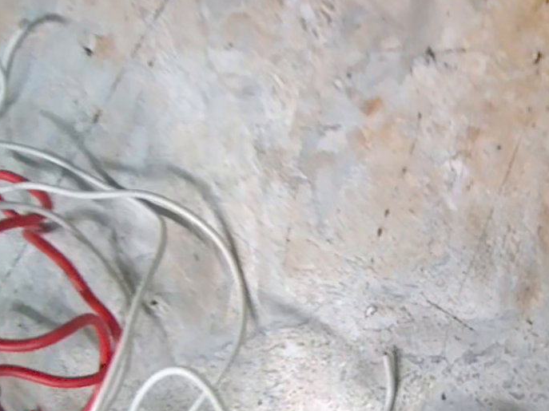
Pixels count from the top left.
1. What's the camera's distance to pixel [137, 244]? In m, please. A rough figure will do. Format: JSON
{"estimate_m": 0.17}
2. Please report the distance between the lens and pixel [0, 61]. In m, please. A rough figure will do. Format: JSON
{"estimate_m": 0.21}
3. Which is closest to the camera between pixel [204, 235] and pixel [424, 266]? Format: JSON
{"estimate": "pixel [424, 266]"}
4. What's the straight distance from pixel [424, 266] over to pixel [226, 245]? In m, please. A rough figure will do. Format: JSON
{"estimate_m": 0.06}
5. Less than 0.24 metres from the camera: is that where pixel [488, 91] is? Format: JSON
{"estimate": true}
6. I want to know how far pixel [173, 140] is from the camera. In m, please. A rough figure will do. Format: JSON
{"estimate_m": 0.17}
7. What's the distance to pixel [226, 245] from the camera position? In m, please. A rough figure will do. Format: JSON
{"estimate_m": 0.15}
